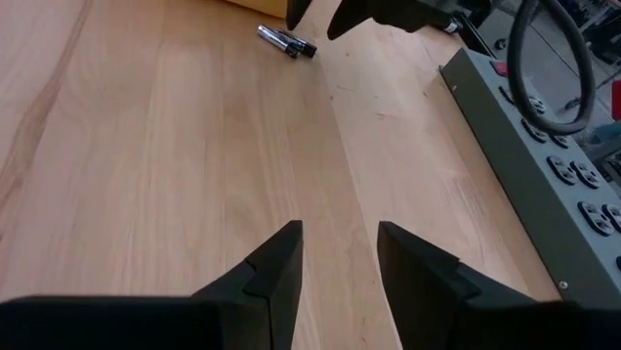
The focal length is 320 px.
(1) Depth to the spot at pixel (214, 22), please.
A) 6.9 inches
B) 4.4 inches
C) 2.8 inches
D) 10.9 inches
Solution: D)
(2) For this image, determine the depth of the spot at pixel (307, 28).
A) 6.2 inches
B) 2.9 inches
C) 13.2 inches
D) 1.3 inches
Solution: C)
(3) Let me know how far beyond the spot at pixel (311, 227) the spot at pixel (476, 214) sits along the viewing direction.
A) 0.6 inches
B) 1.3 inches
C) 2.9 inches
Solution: C)
